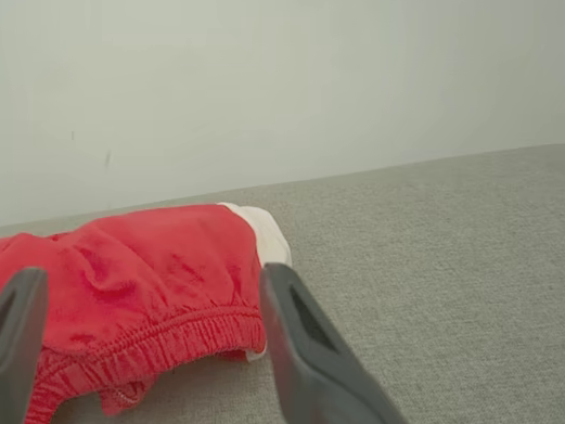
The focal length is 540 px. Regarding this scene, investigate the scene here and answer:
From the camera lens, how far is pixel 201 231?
0.248 meters

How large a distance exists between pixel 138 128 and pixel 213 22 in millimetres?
139

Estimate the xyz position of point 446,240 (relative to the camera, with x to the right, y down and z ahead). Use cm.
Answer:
(9.9, 1.8, 34.9)

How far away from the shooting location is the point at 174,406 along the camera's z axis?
22.9cm

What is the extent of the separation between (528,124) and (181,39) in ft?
1.298

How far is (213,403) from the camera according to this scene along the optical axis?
23.0cm

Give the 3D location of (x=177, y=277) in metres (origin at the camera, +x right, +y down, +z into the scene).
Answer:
(-0.043, 0.027, 0.217)

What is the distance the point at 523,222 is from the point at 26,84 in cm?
49.8

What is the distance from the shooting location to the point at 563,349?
25.7 cm

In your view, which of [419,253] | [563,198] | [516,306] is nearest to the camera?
[516,306]

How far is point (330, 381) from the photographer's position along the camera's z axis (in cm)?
8.1

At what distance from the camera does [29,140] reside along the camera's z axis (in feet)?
1.919

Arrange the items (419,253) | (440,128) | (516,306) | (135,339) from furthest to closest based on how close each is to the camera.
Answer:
(440,128) > (419,253) > (516,306) > (135,339)

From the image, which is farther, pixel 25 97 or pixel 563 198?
pixel 25 97

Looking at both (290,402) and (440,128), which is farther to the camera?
(440,128)

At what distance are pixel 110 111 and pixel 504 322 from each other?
0.465 meters

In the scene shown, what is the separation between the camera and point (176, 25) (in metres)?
0.566

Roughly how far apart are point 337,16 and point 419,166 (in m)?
0.199

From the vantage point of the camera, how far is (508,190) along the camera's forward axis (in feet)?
1.367

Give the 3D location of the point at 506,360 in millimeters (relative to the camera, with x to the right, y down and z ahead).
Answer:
(99, 67, 252)

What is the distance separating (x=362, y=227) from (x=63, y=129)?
0.387m

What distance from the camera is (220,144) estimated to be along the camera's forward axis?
24.40 inches

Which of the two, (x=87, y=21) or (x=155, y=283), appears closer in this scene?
(x=155, y=283)
